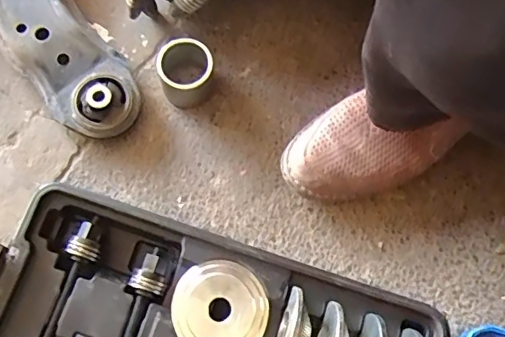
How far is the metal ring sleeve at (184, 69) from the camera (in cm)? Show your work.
Endpoints: (184, 37), (184, 109)
Physical size ≈ 7.7 cm
Size in pixels = 109 - 37 = 72 px
Focal length ≈ 510 px
Distance = focal length * physical size / size in pixels = 510 * 7.7 / 72 = 54.5 cm
